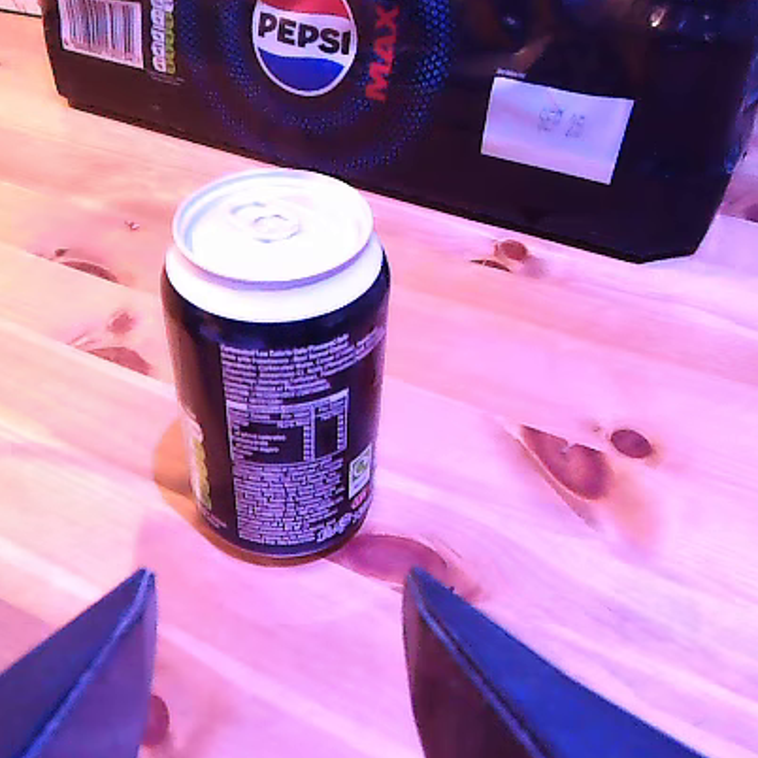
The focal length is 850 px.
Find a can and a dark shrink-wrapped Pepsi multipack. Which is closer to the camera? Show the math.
Can: pixel (276, 281), depth ≈ 21.1 cm
Dark shrink-wrapped Pepsi multipack: pixel (564, 100), depth ≈ 37.1 cm
Compare the depths: 21.1 < 37.1
Closer to the camera: can
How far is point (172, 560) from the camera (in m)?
0.290
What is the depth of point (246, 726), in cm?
24.8
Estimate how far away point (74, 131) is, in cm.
51.8
